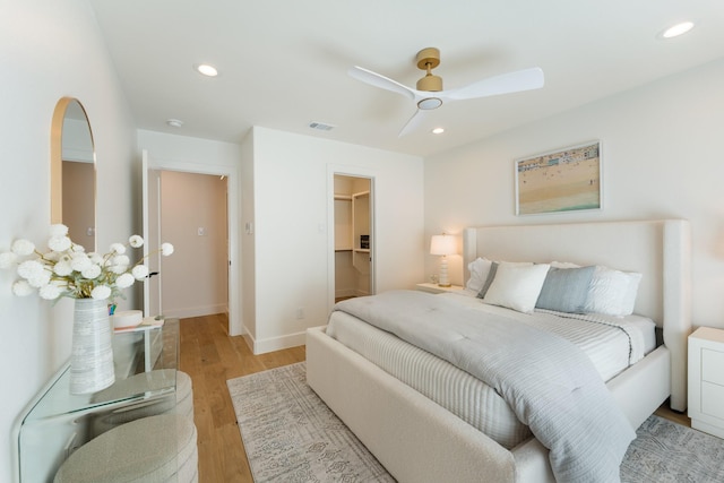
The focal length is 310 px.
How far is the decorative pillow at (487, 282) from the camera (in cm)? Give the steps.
Endpoints: (496, 262), (480, 298)
Physical size ≈ 37.2 cm
Size in the image = √((496 − 480)² + (298 − 262)²) = 39 px
Distance = focal length × physical size ÷ size in the image = 310 × 37.2 ÷ 39 = 295.7 cm
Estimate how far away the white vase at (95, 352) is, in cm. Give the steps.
Endpoints: (92, 298), (92, 394)
Physical size ≈ 30.0 cm
Size in the image = 394 − 298 = 96 px
Distance = focal length × physical size ÷ size in the image = 310 × 30.0 ÷ 96 = 96.9 cm
